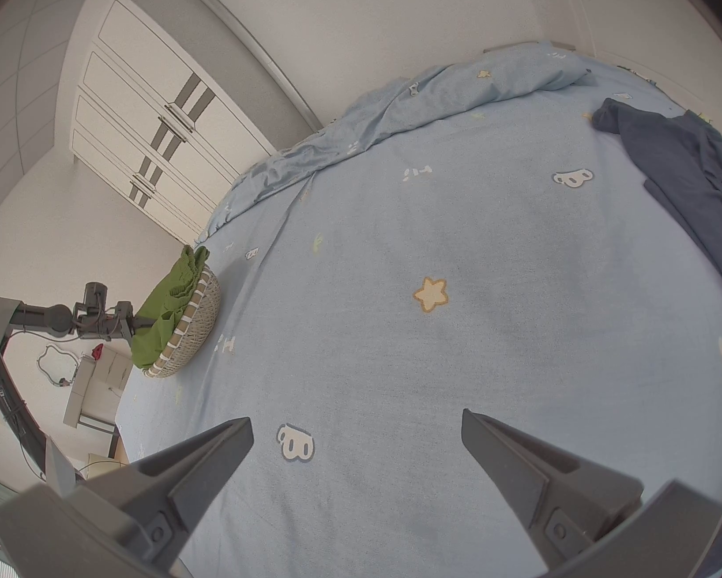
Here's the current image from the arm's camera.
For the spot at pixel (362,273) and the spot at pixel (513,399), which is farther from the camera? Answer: The spot at pixel (362,273)
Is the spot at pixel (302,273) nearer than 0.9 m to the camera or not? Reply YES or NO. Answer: YES
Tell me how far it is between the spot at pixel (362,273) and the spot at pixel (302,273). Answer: ~0.114 m
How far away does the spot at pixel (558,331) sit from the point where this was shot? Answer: ~0.142 m
